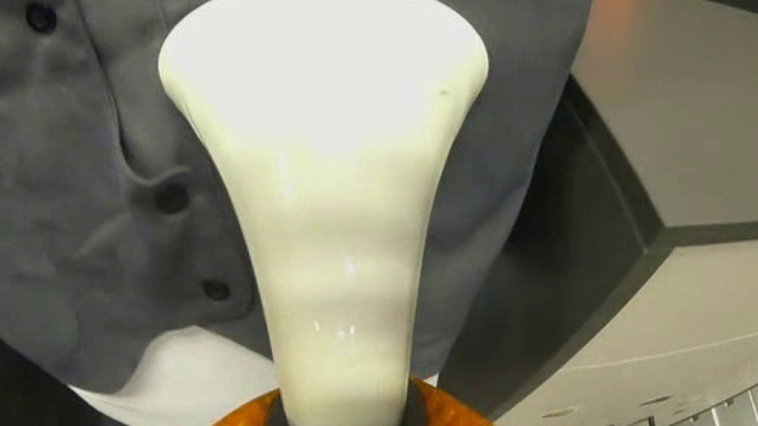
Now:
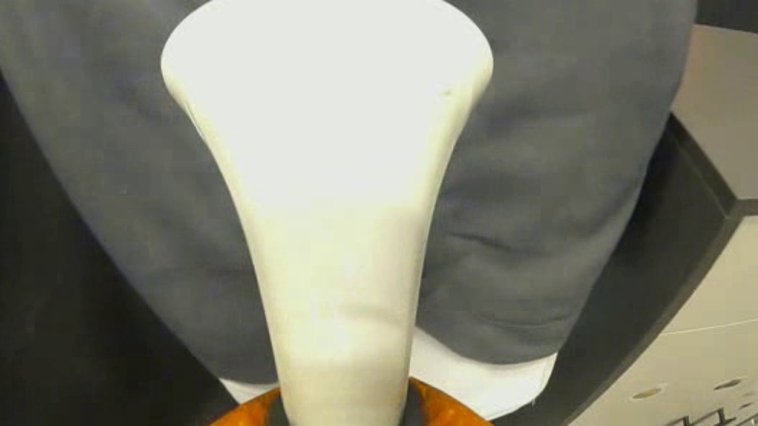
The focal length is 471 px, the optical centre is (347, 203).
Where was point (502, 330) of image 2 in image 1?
hidden
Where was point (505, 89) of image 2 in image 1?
hidden
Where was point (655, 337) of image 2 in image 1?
[554, 370]
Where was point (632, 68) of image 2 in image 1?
[503, 9]
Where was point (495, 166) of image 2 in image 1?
hidden
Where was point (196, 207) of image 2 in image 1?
out of view
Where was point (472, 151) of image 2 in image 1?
hidden
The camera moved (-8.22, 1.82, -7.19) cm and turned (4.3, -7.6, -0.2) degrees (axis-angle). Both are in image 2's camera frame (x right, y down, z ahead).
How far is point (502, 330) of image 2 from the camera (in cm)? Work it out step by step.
In image 1: hidden, so can't triangulate
Estimated depth ~ 34.1 cm
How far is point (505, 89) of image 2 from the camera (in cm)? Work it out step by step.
In image 1: hidden, so can't triangulate
Estimated depth ~ 23.3 cm
